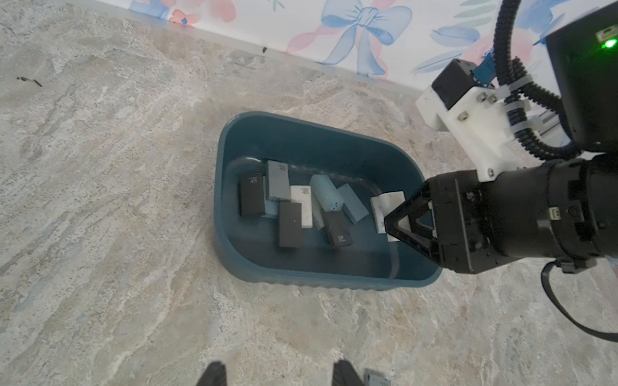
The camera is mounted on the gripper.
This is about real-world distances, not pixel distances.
dist the spot at pixel (611, 351) to the spot at pixel (406, 137)?
Best guess: 402 mm.
dist the spot at pixel (274, 356) to the spot at pixel (105, 366)?
Best guess: 138 mm.
dist the spot at pixel (411, 136) to the spot at pixel (367, 172)?
Best guess: 153 mm.
What depth would a depth sensor at the camera report for the spot at pixel (274, 356)?
Roughly 299 mm from the viewpoint.
what depth is the spot at pixel (585, 377) at
Looks like 458 mm.
The spot at pixel (367, 172) — depth?
Roughly 434 mm.
Give me the depth of the spot at pixel (411, 136).
About 543 mm.
For this image, determine the depth of the spot at pixel (611, 351).
Roughly 504 mm.
